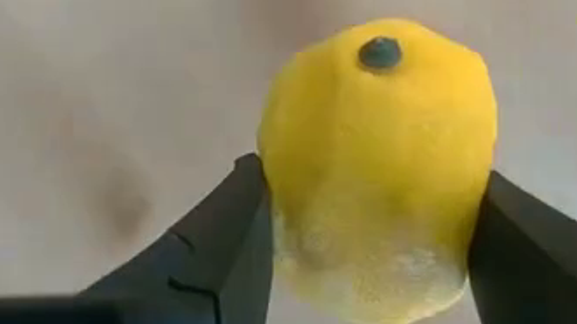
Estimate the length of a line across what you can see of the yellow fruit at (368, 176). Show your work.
True span ≈ 5.5 cm
Opposite edges: (338, 314), (403, 21)
Span in the image = √((403 - 338)² + (314 - 21)²) = 300 px
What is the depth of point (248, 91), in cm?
18.0
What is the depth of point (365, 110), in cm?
9.3
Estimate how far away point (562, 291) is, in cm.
6.9
